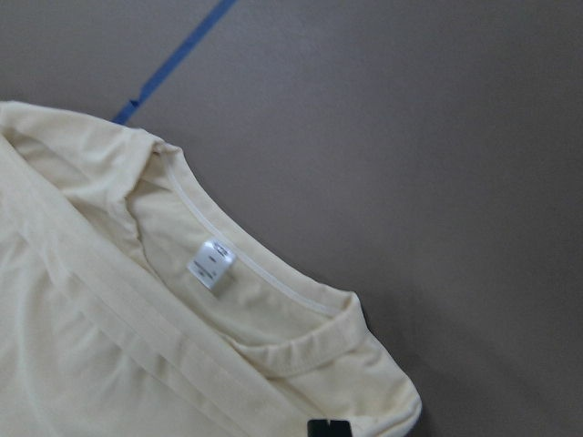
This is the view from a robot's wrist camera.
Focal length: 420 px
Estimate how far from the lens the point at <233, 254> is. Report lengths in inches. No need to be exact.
Roughly 10 in from the viewpoint.
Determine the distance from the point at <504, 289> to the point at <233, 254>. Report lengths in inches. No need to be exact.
6 in or so.
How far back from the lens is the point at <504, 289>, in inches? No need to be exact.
Maybe 9 in.
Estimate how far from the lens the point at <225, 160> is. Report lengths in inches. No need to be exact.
It's 11 in away.
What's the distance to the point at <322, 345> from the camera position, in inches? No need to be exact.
About 9 in from the camera.
